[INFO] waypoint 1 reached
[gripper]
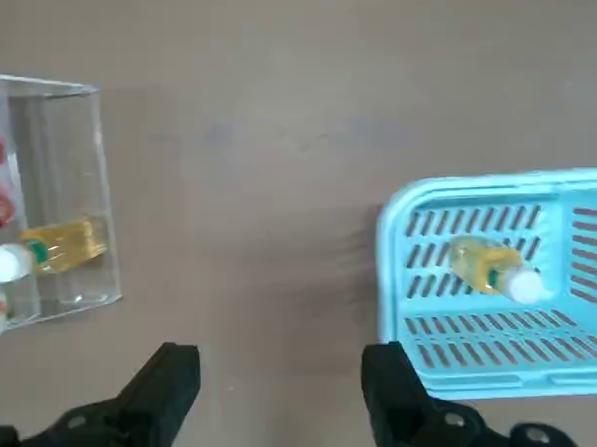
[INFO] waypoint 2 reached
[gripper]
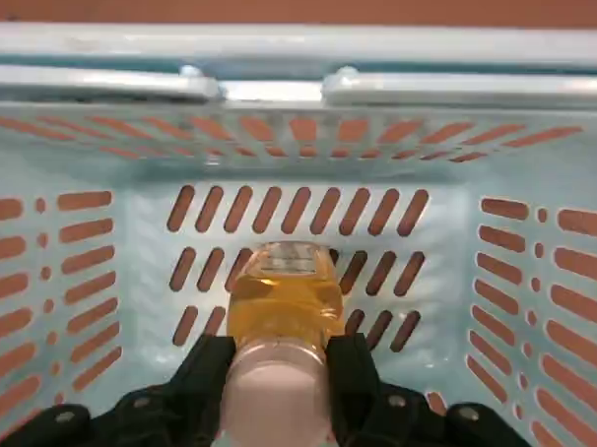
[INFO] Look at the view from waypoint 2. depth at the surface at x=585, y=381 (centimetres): 17
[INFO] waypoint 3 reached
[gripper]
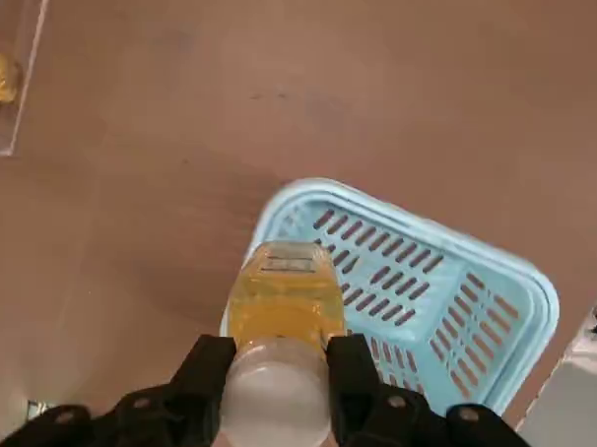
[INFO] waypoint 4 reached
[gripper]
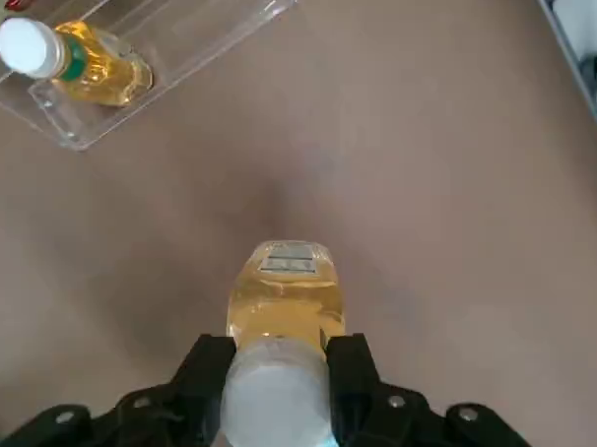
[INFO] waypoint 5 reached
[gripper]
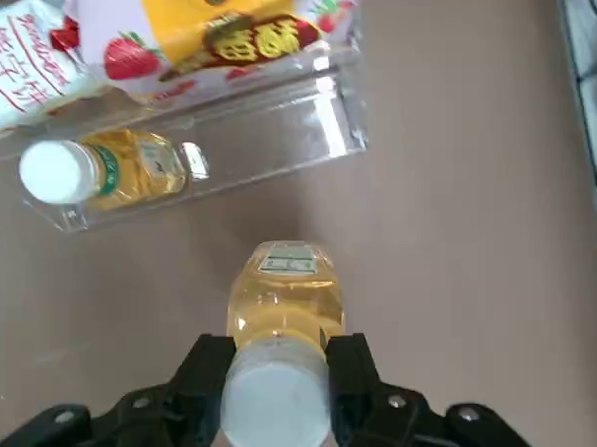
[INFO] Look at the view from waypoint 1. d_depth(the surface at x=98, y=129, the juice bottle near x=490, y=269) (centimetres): 12
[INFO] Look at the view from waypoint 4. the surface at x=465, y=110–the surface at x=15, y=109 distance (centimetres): 54
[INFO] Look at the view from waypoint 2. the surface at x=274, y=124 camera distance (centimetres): 14
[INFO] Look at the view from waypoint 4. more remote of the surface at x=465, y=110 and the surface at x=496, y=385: surface at x=496, y=385
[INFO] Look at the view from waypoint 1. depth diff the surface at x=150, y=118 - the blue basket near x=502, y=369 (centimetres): 14
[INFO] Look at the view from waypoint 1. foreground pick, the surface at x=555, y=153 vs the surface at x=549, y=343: surface at x=549, y=343
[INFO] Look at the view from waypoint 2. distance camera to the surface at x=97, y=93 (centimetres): 11
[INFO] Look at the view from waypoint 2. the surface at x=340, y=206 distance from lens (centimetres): 29
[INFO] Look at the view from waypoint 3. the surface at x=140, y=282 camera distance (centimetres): 59
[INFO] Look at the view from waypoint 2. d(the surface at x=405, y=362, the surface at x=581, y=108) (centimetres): 24
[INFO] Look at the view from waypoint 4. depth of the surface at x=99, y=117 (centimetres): 46
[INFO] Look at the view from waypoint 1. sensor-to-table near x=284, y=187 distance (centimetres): 56
